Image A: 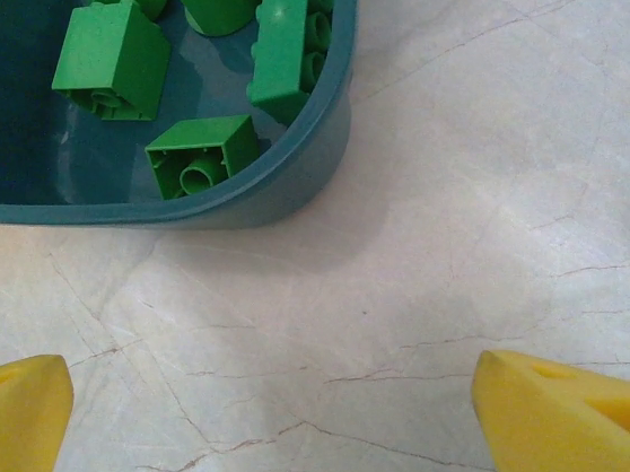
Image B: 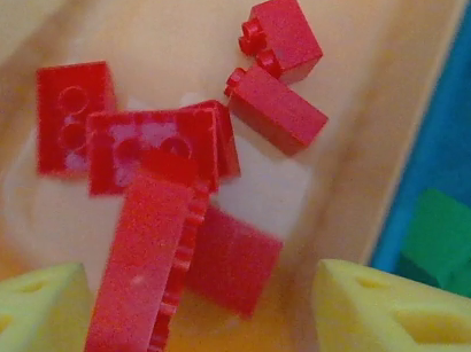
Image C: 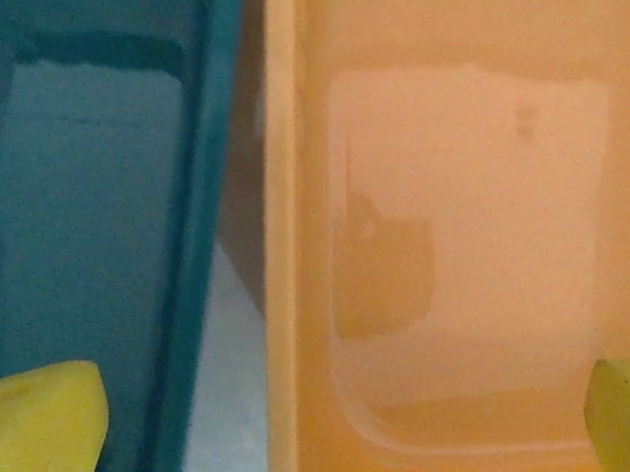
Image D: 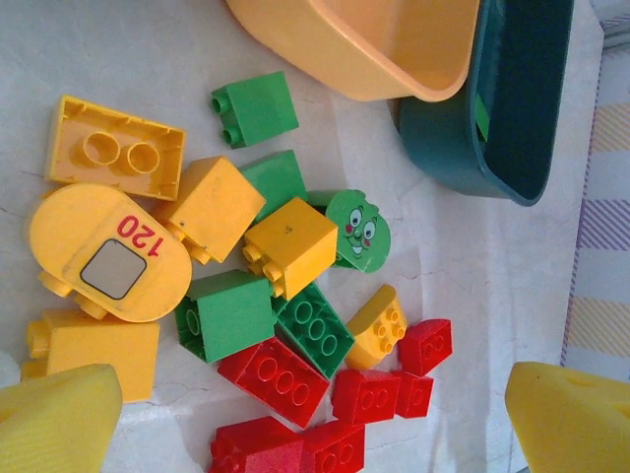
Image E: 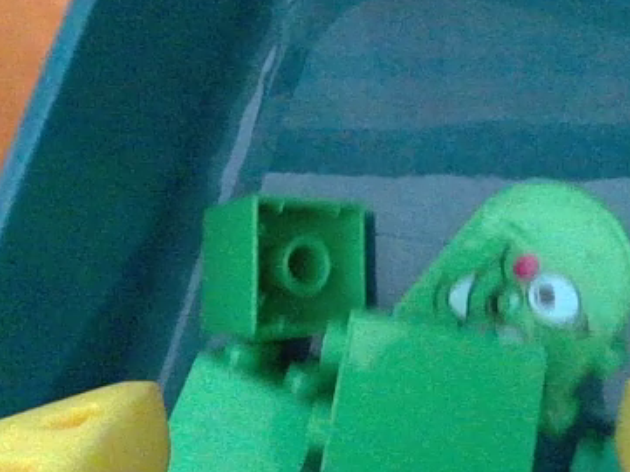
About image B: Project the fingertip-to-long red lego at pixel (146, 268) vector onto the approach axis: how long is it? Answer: Roughly 3.6 cm
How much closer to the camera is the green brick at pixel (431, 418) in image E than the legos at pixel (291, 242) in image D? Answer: 6.4 cm
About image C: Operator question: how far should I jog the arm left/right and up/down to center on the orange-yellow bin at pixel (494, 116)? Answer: 4.9 cm to the right; 0.9 cm up
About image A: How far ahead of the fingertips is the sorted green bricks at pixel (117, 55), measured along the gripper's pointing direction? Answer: Roughly 11.3 cm
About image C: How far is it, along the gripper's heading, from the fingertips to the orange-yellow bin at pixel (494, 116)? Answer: Roughly 10.4 cm
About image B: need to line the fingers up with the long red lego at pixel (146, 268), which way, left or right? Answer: Left
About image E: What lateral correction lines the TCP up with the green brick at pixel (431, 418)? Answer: 0.9 cm to the right
